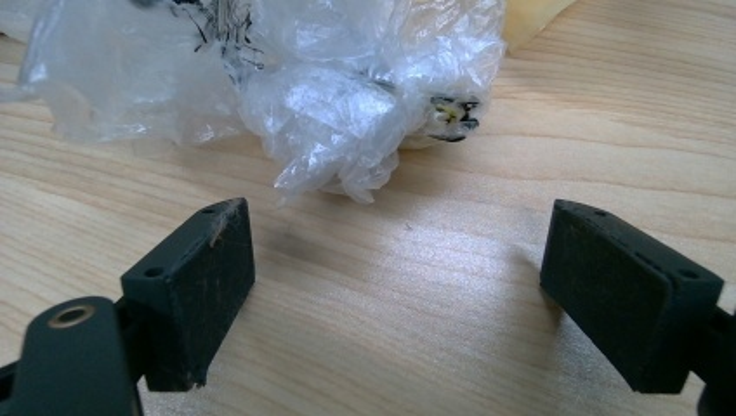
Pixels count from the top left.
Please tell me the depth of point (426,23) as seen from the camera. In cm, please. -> 8.4 centimetres
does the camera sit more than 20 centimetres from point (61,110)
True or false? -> False
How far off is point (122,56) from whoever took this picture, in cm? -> 8.4 centimetres
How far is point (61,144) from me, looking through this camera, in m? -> 0.121 metres
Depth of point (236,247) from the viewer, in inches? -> 3.2 inches
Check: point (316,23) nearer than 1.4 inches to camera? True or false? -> False
